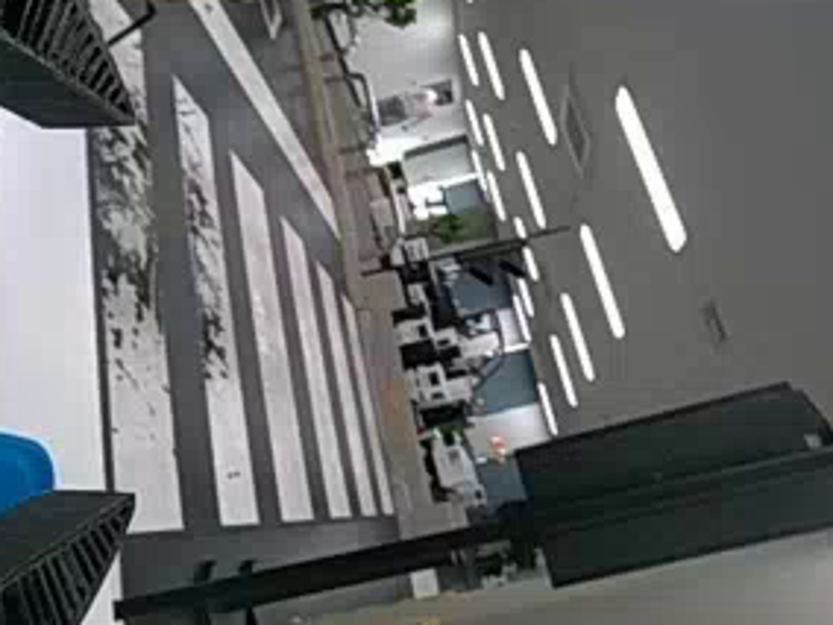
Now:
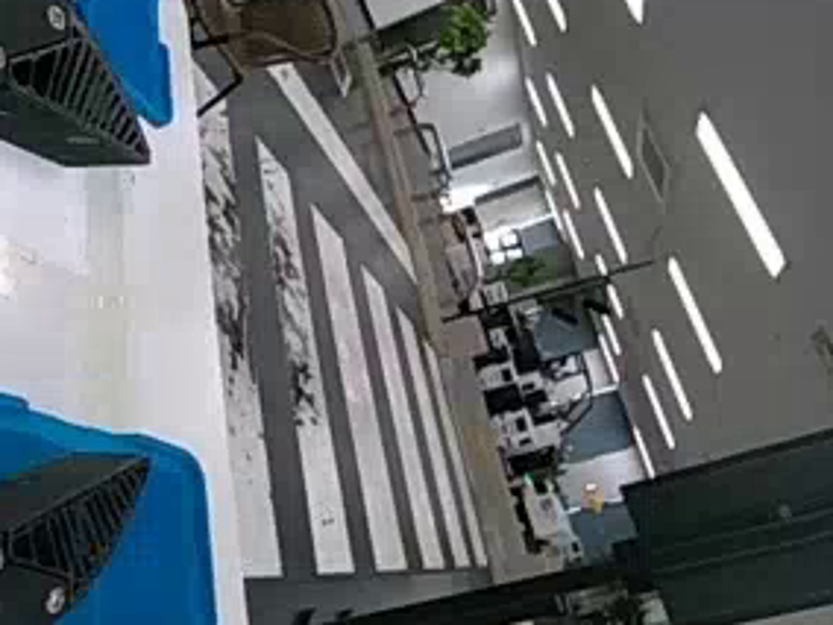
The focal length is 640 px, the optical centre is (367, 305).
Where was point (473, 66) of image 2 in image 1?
[408, 16]
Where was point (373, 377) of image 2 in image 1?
[289, 333]
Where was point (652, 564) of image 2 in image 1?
[535, 525]
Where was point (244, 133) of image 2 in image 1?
[161, 71]
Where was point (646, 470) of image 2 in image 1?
[549, 426]
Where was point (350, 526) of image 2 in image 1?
[257, 480]
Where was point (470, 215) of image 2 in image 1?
[396, 170]
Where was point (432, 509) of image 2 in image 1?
[342, 462]
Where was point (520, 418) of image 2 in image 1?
[433, 372]
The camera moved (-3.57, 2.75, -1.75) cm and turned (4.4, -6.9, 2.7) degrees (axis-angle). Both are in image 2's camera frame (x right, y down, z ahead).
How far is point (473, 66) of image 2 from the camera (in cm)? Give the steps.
In image 1: (408, 16)
Lens distortion: small
Corrected for the turn = (408, 16) rotated by (-4.4, 6.9, -2.7) degrees = (471, 67)
Disparity in x = 471 - 473 = -2 px, too small to triangulate
Depth by eye ≈ 702.1 cm
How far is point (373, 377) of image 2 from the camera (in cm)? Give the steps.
In image 1: (289, 333)
Lens distortion: small
Corrected for the turn = (289, 333) rotated by (-4.4, 6.9, -2.7) degrees = (369, 384)
Disparity in y = 384 - 377 = 7 px, too small to triangulate
Depth by eye ≈ 421.1 cm
